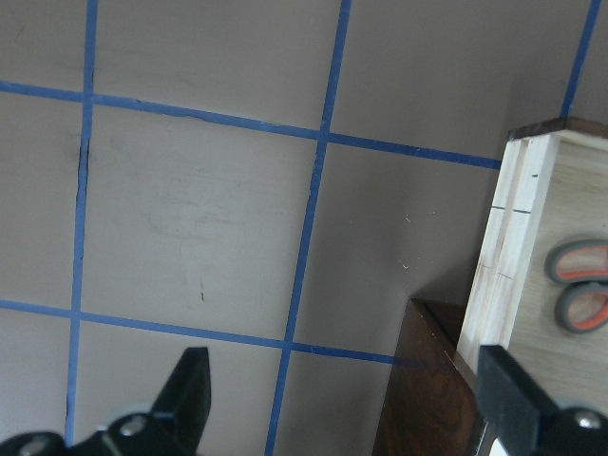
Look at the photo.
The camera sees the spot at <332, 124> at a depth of 45.0 cm.
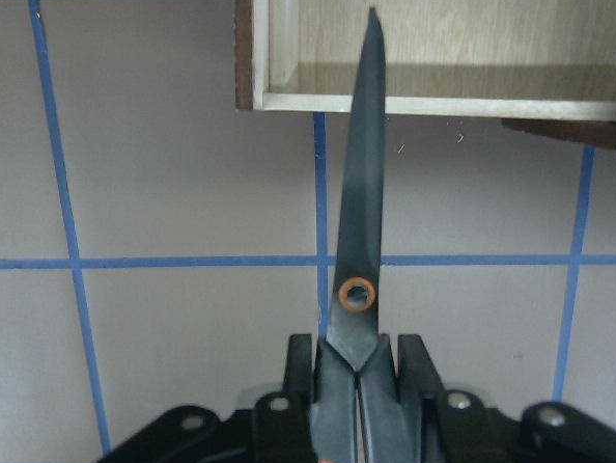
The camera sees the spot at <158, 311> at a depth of 47.6 cm.
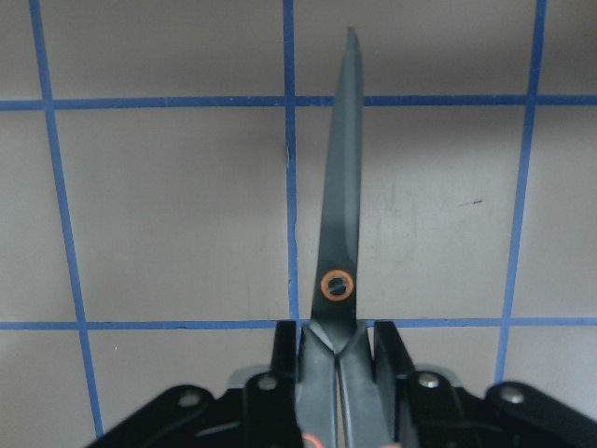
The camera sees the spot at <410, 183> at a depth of 44.4 cm.
